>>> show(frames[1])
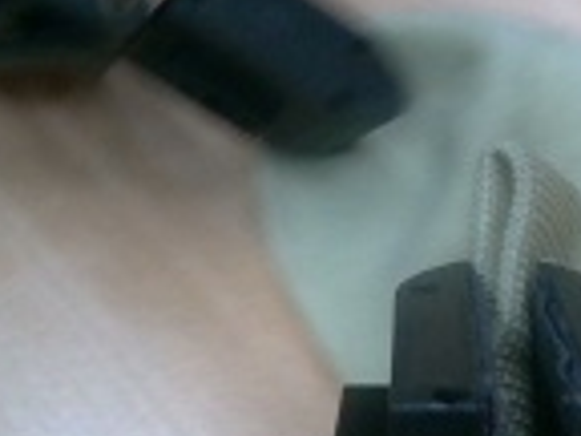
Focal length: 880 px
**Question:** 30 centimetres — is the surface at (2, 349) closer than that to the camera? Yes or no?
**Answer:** Yes

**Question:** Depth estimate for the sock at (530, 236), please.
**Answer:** 10 centimetres

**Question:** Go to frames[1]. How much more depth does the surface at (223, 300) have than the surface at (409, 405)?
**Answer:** 9 centimetres

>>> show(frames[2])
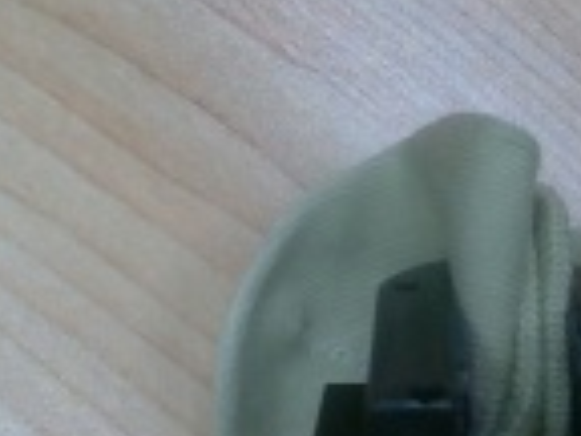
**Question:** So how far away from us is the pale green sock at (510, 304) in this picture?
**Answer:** 9 centimetres

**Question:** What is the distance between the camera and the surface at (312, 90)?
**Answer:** 13 centimetres

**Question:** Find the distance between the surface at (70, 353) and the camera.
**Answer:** 12 centimetres

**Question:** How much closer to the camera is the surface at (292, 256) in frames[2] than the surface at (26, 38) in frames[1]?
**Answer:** 4 centimetres

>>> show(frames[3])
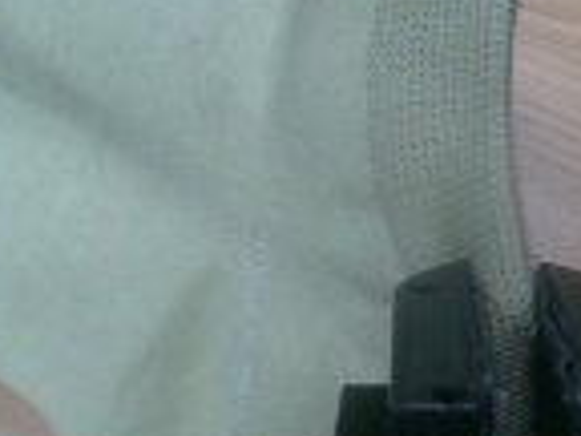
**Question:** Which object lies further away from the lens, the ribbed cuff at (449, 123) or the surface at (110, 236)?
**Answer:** The surface at (110, 236)

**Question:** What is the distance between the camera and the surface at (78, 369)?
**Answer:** 18 centimetres

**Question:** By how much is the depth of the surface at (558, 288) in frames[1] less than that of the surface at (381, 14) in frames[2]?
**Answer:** 4 centimetres

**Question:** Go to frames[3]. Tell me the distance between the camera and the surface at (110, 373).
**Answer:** 18 centimetres

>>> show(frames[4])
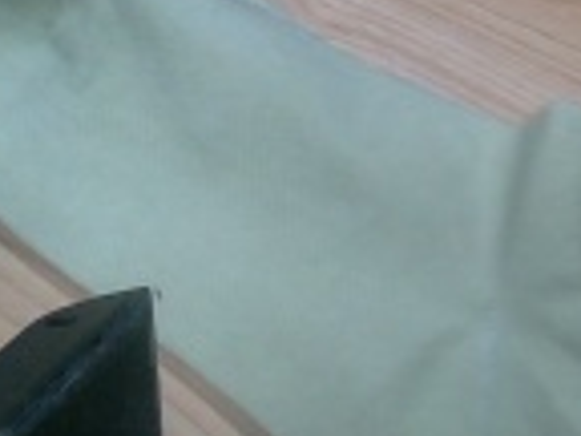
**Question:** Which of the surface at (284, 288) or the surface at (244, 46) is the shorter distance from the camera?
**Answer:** The surface at (284, 288)

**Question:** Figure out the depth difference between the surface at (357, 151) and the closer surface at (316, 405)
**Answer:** 3 centimetres

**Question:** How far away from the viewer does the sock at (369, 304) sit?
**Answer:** 17 centimetres

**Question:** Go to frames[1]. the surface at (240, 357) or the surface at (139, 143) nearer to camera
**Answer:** The surface at (240, 357)

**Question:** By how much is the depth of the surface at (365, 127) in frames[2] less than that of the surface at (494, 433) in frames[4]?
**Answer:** 3 centimetres

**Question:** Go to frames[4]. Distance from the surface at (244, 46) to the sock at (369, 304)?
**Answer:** 7 centimetres

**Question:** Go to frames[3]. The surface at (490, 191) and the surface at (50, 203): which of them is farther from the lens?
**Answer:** The surface at (50, 203)

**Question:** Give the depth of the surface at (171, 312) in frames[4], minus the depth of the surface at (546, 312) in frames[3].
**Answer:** 9 centimetres

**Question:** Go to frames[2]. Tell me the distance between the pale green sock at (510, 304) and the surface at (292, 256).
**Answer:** 3 centimetres

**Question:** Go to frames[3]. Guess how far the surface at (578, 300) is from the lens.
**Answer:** 9 centimetres

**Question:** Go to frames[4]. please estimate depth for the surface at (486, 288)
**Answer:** 17 centimetres

